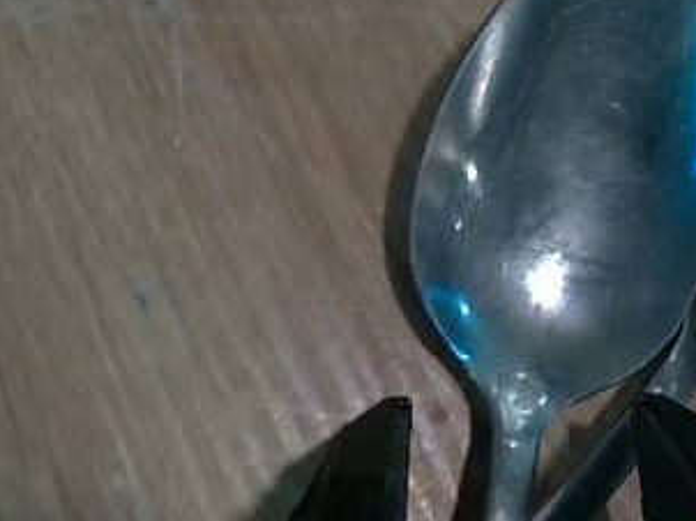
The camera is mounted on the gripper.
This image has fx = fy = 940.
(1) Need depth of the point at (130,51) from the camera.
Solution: Its depth is about 12.9 centimeters.
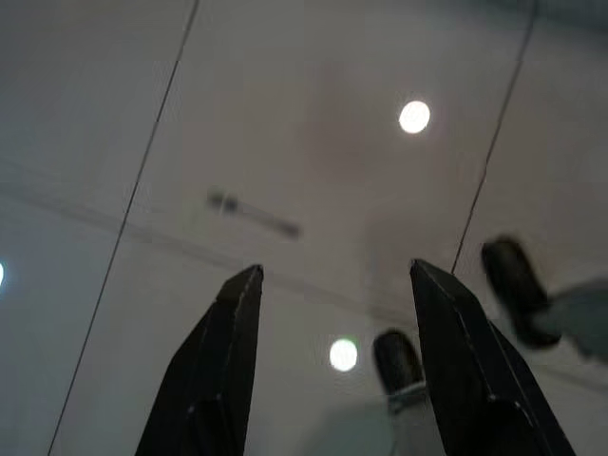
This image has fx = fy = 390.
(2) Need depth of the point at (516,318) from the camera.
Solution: Its depth is about 63.2 centimeters.
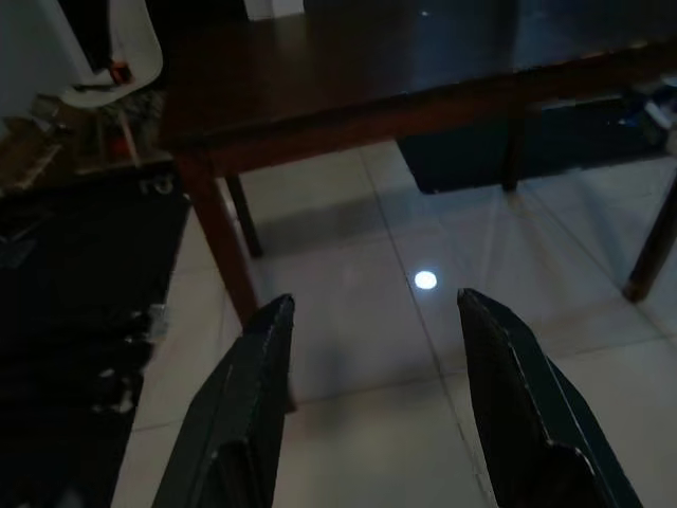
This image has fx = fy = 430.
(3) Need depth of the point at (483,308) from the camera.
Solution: Its depth is about 9.7 centimeters.
